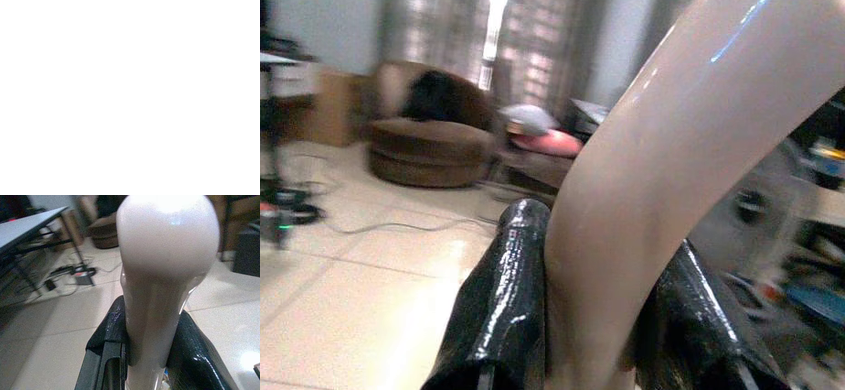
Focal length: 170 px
(1) Which sits further from the lens, the point at column 36, row 219 or the point at column 138, row 378?
Solution: The point at column 36, row 219.
(2) please estimate depth for the point at column 117, row 329
Solution: ~6.3 cm.
(3) How far is the point at column 138, row 378 away from the point at column 139, row 354?
Solution: ~2.2 cm.
(4) Is the point at column 140, row 340 less than 4 cm out from the lens?
Solution: Nope.
(5) Is the point at column 148, row 361 less than 3.2 cm from the camera?
Solution: Nope.
(6) Between the point at column 23, row 367 and the point at column 139, row 354, which is nearer the lens?
Solution: The point at column 139, row 354.
(7) How far off is the point at column 36, row 219 from the point at column 148, row 361?
Solution: ~113.9 cm.
